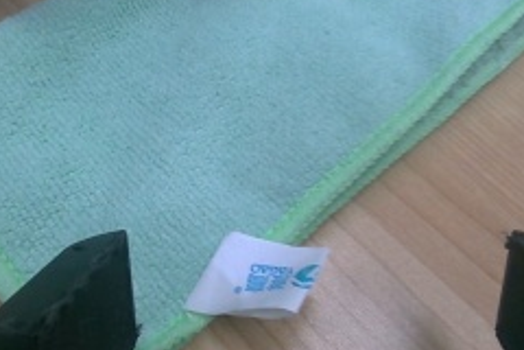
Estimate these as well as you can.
**Question:** What's the small white care label near (256,278)'s width?
**Answer:** 0.018 m

**Question:** Give an estimate of the overall length of the small white care label near (256,278).
**Answer:** 0.025 m

